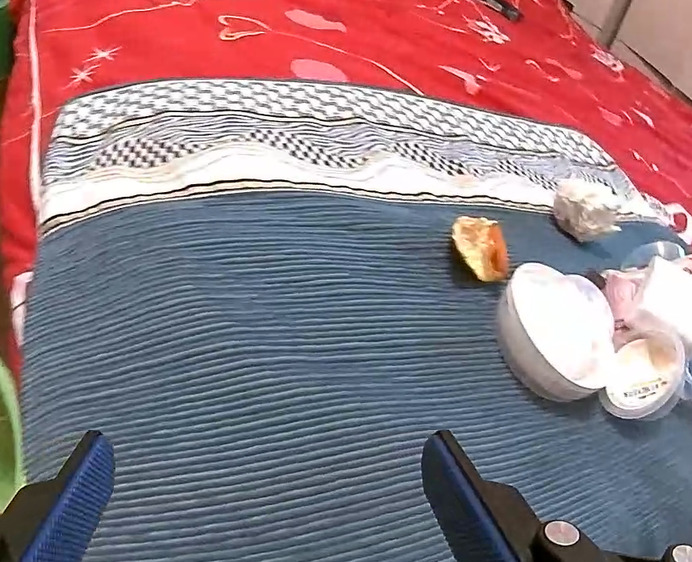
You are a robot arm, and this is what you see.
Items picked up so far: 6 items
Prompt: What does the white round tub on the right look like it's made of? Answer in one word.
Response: Plastic

Prompt: How far apart, point to point, are pixel x=265, y=5 and pixel x=294, y=202 in m? Roughly is fine. Number only.
Response: 0.46

Prompt: What distance is the blue blanket near x=266, y=342 from the camera at in m? Roughly is fine. Number only.
Response: 0.24

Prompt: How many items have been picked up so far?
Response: So far, 6 items have been picked up.

Prompt: Depth check: which is nearer the camera, pixel x=172, y=274 or pixel x=106, y=512?
Response: pixel x=106, y=512

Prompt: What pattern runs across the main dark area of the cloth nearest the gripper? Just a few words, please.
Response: Thin, ribbed horizontal stripes

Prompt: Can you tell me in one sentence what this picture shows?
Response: A gripper's two jaws reach over a dark blue ribbed cloth spread on red patterned fabric, with white and clear containers, crumpled items and a small orange-and-gold object on the right.

Prompt: Between pixel x=172, y=274 and the blue blanket near x=266, y=342, what's the distance in m? Roughly is fine. Number only.
Response: 0.07

